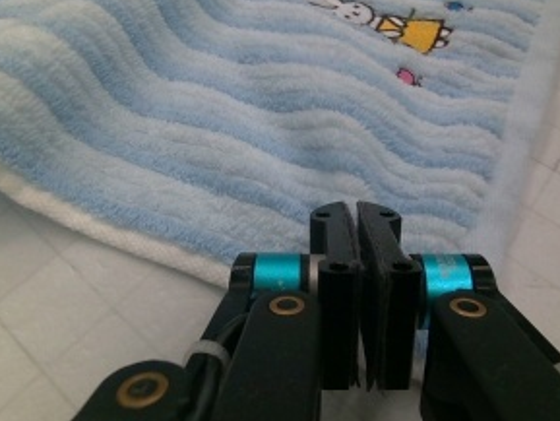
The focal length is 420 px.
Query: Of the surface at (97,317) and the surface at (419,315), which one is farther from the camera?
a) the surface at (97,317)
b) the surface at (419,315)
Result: a
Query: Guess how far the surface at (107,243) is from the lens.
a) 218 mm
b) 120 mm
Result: b
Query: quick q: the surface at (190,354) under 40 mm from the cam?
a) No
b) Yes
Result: a
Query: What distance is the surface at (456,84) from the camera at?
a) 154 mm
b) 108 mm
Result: a
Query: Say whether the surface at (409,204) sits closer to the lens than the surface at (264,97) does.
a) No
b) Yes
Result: b
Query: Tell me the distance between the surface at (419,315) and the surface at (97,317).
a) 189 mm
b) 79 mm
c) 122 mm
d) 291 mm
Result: b
